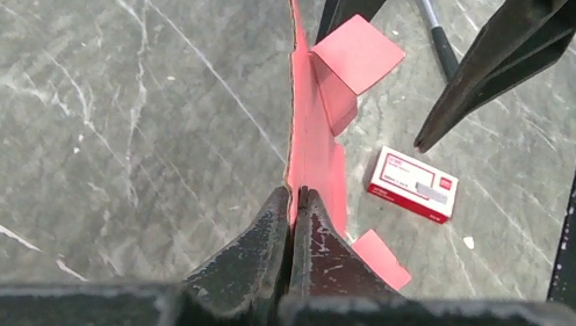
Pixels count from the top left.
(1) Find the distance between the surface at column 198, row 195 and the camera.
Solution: It's about 0.371m away.
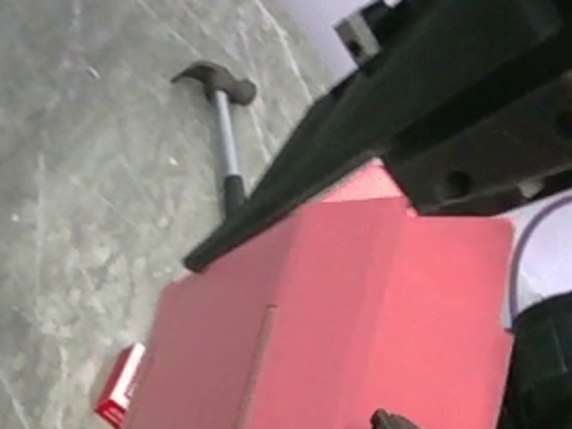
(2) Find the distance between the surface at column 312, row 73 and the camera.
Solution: It's about 0.733m away.
